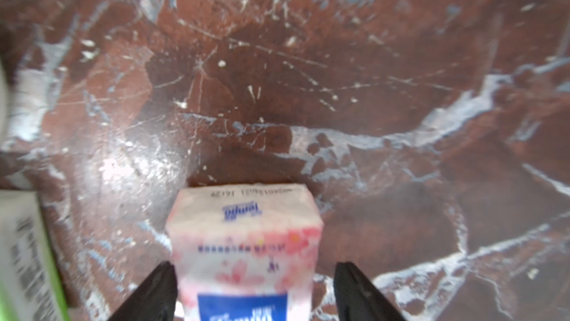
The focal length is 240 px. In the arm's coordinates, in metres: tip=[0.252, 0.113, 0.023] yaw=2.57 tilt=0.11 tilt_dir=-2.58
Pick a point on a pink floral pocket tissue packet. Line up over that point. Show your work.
Pink floral pocket tissue packet: at (245, 231)
Spot straight below the gripper: (256, 270)
Offset right in the image: about -0.005 m
Offset up in the image: about 0.026 m
Image right, in the arm's axes = (cos(yaw), sin(yaw)) = (cos(2.57), sin(2.57)) = (-0.841, 0.541)
Image up, in the arm's axes = (-sin(yaw), cos(yaw)) = (-0.541, -0.841)
Move = offset right * image right + offset up * image up = -0.005 * (-0.841, 0.541) + 0.026 * (-0.541, -0.841) = (-0.010, -0.025) m
Target = tip + move = (0.252, 0.113) + (-0.010, -0.025) = (0.242, 0.088) m
Distance to move = sqrt((-0.010)^2 + (-0.025)^2) = 0.027 m
Lined up already (within 0.02 m)? 0.027 >= 0.02, so no
